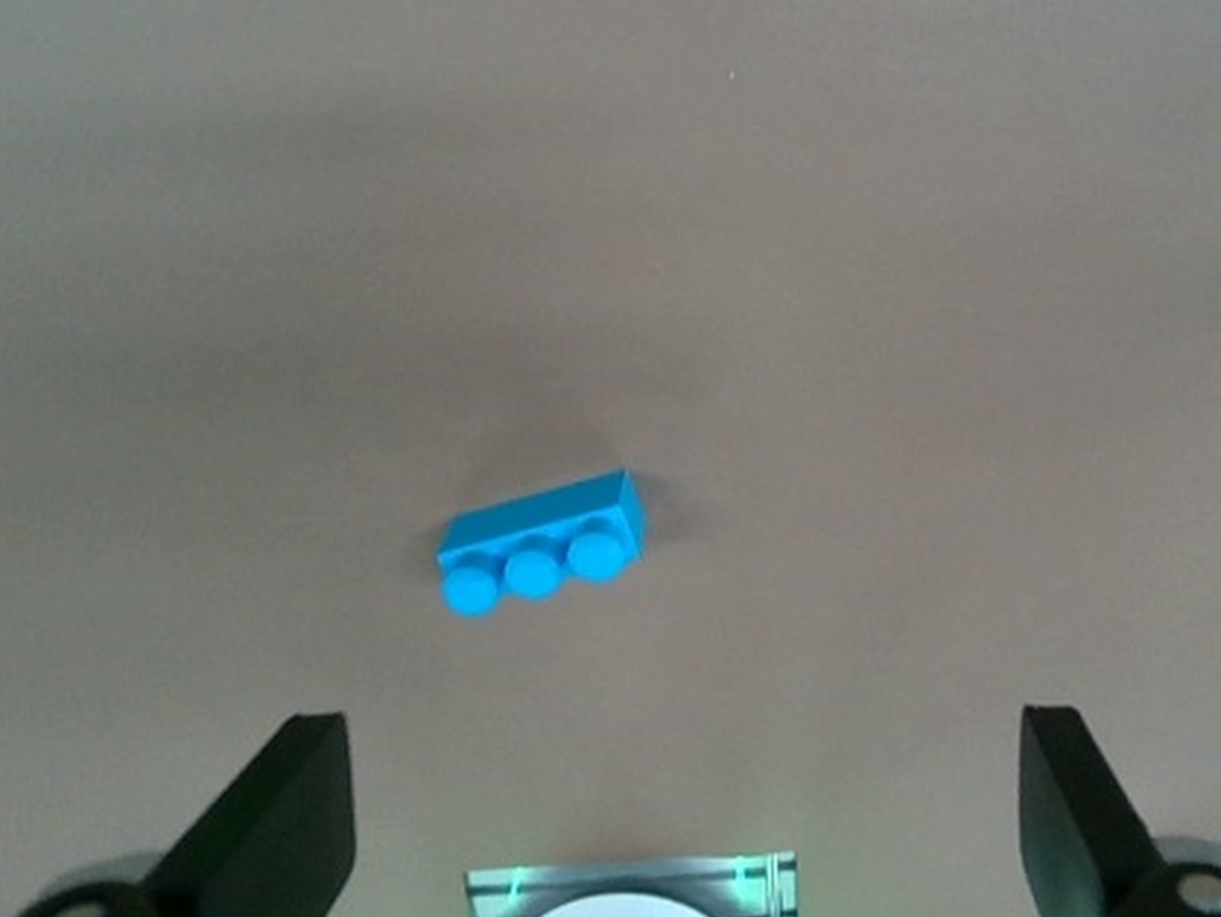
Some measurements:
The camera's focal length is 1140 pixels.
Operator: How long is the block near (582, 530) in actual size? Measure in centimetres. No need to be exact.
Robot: 10 centimetres
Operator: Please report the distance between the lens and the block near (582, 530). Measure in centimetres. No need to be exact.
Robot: 55 centimetres
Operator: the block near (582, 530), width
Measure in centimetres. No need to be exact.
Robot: 5 centimetres
